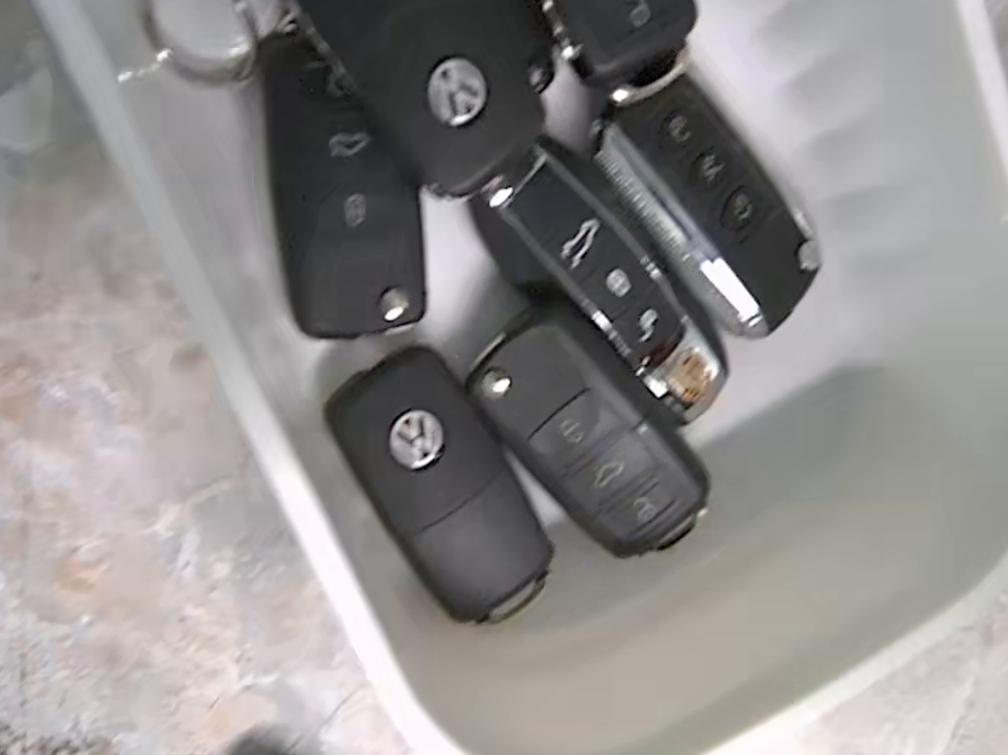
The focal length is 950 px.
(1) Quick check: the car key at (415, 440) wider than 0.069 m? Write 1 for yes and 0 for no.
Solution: 0
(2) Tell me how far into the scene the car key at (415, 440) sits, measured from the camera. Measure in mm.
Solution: It's 226 mm away.
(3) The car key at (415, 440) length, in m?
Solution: Best guess, 0.067 m.
